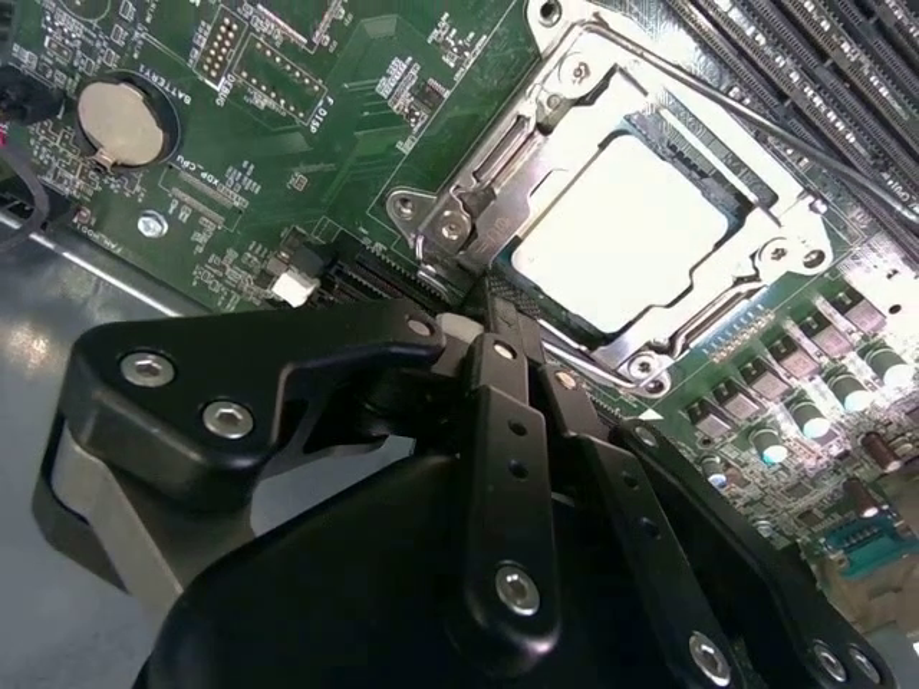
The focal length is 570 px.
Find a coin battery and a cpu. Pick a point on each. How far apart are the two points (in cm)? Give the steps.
Coin battery: pixel (122, 119), depth ≈ 13.6 cm
Cpu: pixel (618, 237), depth ≈ 14.4 cm
Offset across the image ≈ 12.5 cm
Depth offset = 14.4 - 13.6 = 0.8 cm
Distance = √(offset across the image² + depth offset²) = √(12.5² + 0.8²) = 12.5 cm
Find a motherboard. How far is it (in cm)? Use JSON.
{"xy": [316, 128], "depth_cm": 14.1}
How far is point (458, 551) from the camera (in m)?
0.068
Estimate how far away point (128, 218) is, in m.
0.157
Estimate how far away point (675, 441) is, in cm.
19.3
